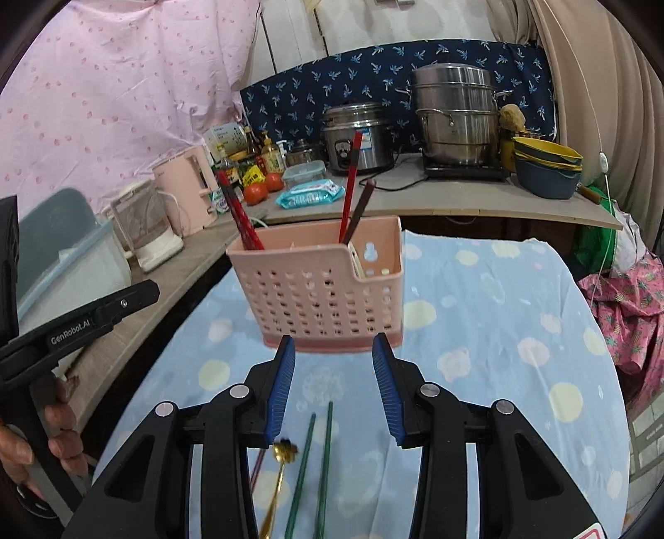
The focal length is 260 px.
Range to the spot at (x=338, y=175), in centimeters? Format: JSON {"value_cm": 90}
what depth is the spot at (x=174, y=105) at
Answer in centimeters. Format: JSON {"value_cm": 69}
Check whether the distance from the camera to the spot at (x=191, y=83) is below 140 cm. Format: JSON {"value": true}
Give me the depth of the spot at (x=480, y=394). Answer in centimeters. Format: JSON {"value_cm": 22}
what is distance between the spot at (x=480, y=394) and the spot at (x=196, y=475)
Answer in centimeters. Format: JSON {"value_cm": 33}
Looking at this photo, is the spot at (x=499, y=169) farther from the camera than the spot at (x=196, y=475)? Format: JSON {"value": true}
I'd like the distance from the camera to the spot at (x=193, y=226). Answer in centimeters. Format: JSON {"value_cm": 67}
